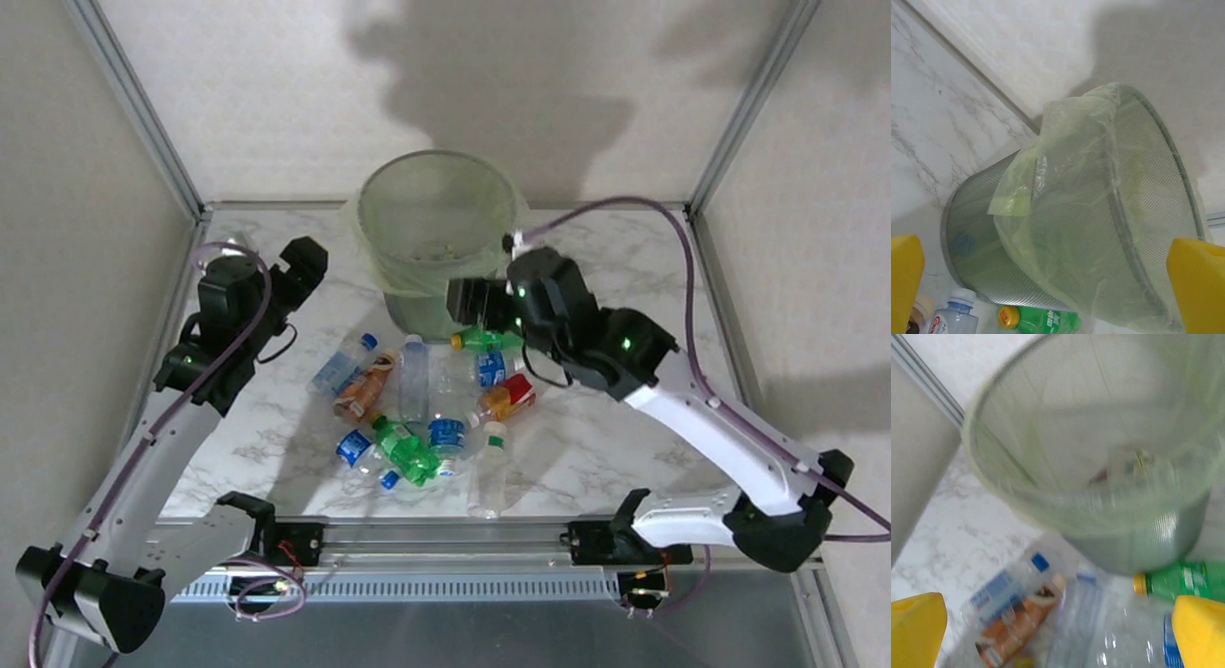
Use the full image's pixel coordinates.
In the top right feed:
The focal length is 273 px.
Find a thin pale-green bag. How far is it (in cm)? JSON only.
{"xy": [1050, 175], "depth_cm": 21.7}
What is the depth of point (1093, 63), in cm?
50.8
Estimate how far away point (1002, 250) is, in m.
0.29
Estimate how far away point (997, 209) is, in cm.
28.0
